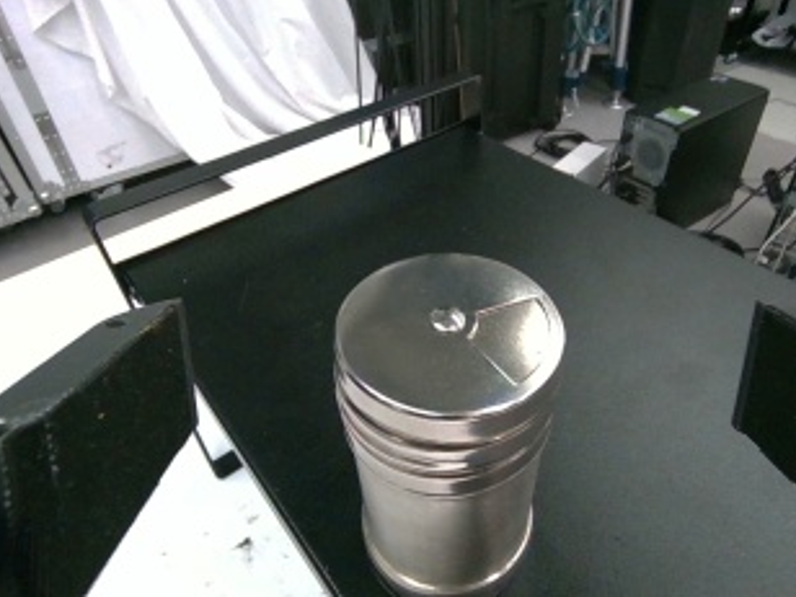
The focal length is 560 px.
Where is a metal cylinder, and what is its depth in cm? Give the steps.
Location: (450, 324)
Edge pixels: (345, 423), (549, 423)
Size in the image = 549 - 345 = 204 px
Real size ≈ 3.6 cm
Depth = focal length · real size / size in the image = 560 · 3.6 / 204 = 9.9 cm
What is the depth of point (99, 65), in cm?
152.2
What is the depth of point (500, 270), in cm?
10.9
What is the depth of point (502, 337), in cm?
9.5
